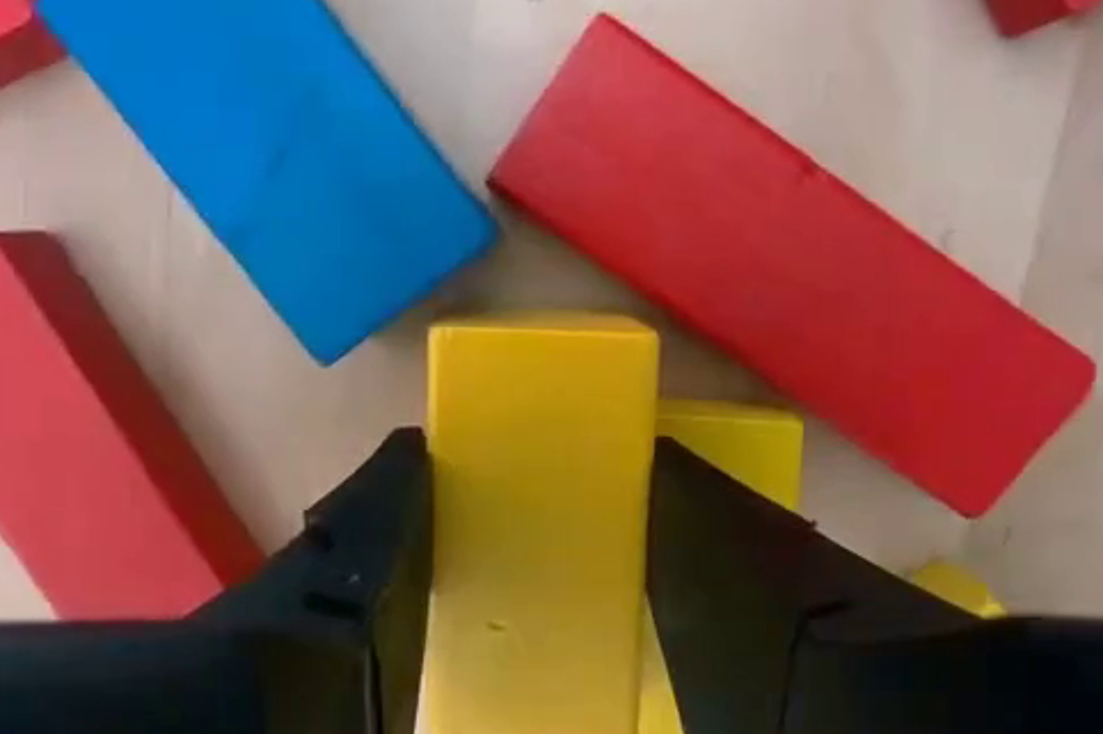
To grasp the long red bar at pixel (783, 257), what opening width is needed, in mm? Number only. 29
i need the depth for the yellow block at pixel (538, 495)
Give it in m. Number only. 0.091
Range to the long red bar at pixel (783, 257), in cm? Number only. 10.9
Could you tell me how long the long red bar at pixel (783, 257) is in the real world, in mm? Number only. 89
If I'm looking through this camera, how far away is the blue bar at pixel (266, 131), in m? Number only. 0.099
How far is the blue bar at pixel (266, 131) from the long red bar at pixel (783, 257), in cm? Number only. 7.6
